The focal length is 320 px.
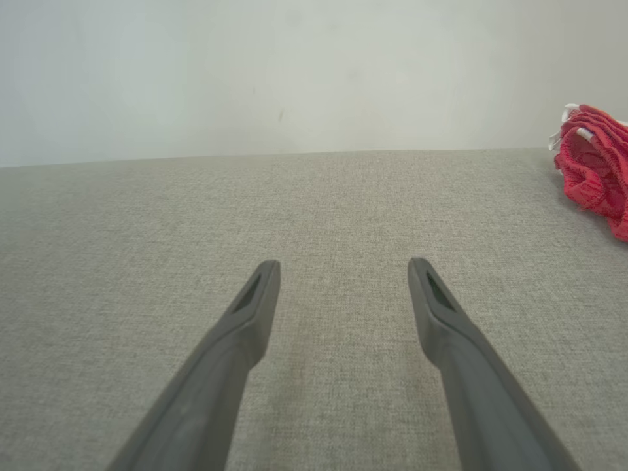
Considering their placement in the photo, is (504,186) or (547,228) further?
(504,186)

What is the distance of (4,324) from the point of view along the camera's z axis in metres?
0.180

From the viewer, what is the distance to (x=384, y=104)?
0.467 m

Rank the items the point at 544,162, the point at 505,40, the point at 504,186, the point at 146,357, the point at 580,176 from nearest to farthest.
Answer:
the point at 146,357, the point at 580,176, the point at 504,186, the point at 544,162, the point at 505,40

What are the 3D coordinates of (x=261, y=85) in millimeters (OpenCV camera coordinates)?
(-72, -213, 482)

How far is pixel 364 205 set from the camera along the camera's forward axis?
0.238 meters

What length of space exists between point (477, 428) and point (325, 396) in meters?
0.081

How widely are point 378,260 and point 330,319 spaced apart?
0.050 meters

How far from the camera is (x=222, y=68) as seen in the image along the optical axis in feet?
1.569

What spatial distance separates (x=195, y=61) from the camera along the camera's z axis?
0.480 metres

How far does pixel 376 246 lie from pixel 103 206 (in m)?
0.223

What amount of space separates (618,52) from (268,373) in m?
0.568

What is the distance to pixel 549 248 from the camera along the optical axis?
178 mm

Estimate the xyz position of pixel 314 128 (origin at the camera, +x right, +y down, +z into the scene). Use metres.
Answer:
(0.003, -0.163, 0.504)

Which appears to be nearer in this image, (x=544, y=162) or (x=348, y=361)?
(x=348, y=361)

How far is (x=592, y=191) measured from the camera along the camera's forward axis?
0.625 feet

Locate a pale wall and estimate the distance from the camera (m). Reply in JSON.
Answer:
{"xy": [263, 72], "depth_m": 0.472}

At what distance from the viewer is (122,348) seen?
159mm
